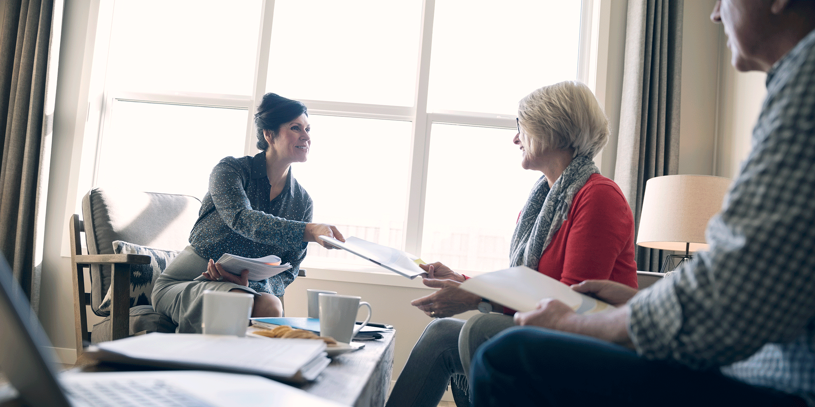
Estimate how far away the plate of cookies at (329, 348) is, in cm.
93.8
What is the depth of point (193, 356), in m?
0.698
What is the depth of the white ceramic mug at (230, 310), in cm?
85.2
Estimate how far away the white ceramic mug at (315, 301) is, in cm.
136.2
